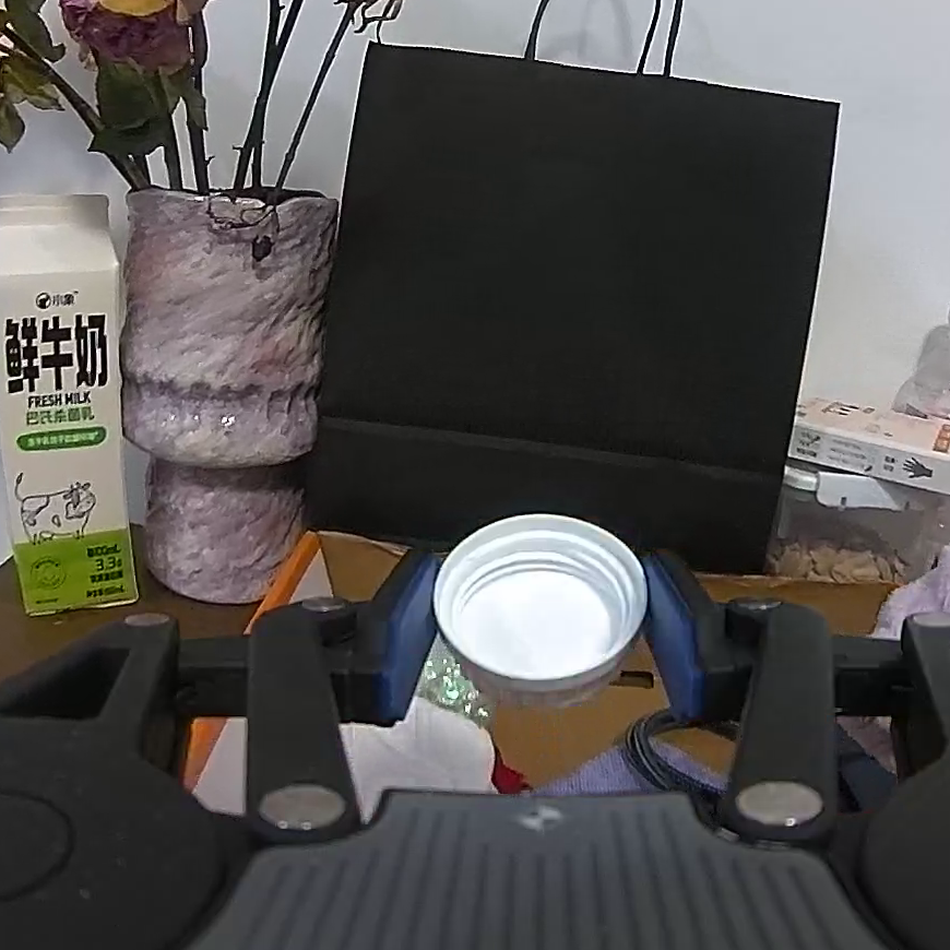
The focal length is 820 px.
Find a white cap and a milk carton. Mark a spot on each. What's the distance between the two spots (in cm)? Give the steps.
White cap: pixel (539, 616), depth ≈ 14.0 cm
Milk carton: pixel (62, 406), depth ≈ 38.3 cm
Gap across the image ≈ 25.7 cm
Depth gap = 38.3 - 14.0 = 24.3 cm
Total distance = √(gap across the image² + depth gap²) = √(25.7² + 24.3²) = 35.4 cm
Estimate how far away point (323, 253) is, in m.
0.437
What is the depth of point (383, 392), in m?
0.428
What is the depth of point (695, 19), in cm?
49.4
